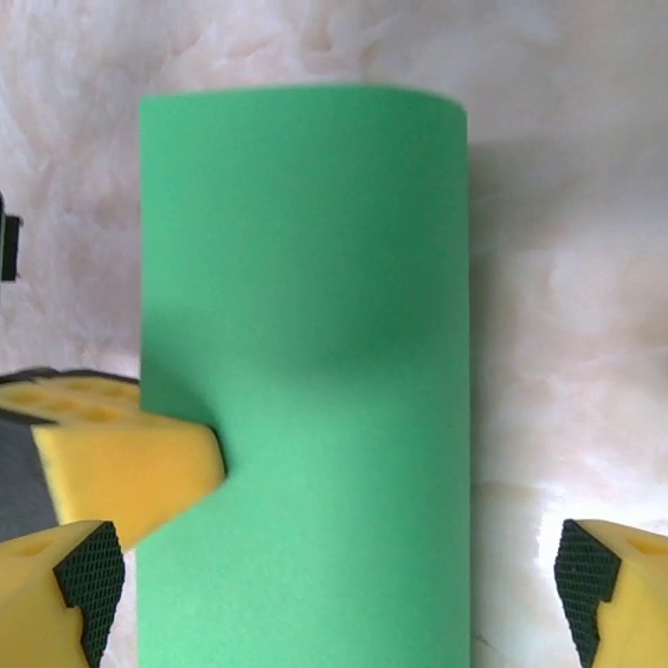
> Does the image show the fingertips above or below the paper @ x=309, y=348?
The fingertips appear below the paper @ x=309, y=348 in the image.
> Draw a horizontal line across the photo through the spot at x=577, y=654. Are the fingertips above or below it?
The fingertips appear above the spot at x=577, y=654 in the photo.
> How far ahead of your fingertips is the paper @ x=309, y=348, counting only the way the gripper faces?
1.5 in ahead.
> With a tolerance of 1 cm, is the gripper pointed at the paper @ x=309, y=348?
no
